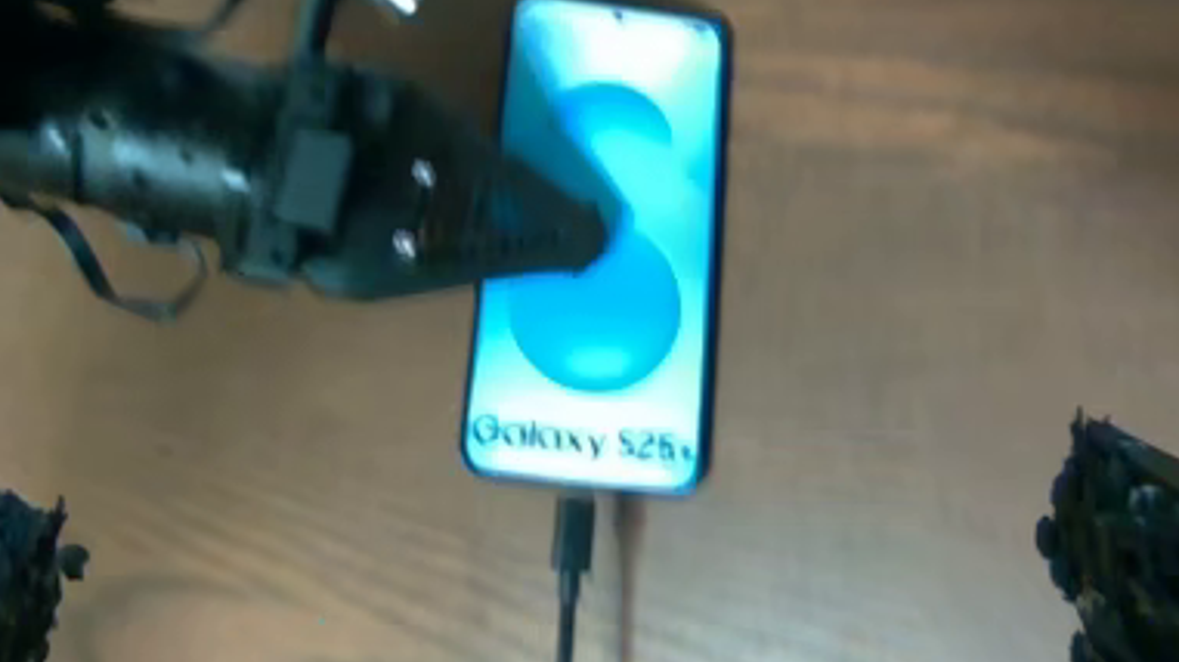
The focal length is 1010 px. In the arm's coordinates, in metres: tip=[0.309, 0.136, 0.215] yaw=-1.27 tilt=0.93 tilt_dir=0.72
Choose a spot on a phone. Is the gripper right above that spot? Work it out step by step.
Phone: pixel (589, 406)
Going straight down, the gripper lands at: (908, 584)
Gap right in the picture: about -0.085 m
Gap up in the picture: about 0.053 m
Picture right, in the arm's axes = (cos(yaw), sin(yaw)) = (cos(-1.27), sin(-1.27)) = (0.296, -0.955)
Picture up, in the arm's axes = (-sin(yaw), cos(yaw)) = (0.955, 0.296)
Move = gap right * picture right + gap up * picture up = -0.085 * (0.296, -0.955) + 0.053 * (0.955, 0.296) = (0.025, 0.097) m
Goal = tip + move = (0.309, 0.136) + (0.025, 0.097) = (0.334, 0.233) m
Length of the move = sqrt(0.025^2 + 0.097^2) = 0.100 m
Lined up (within 0.02 m)? 0.100 >= 0.02, so no
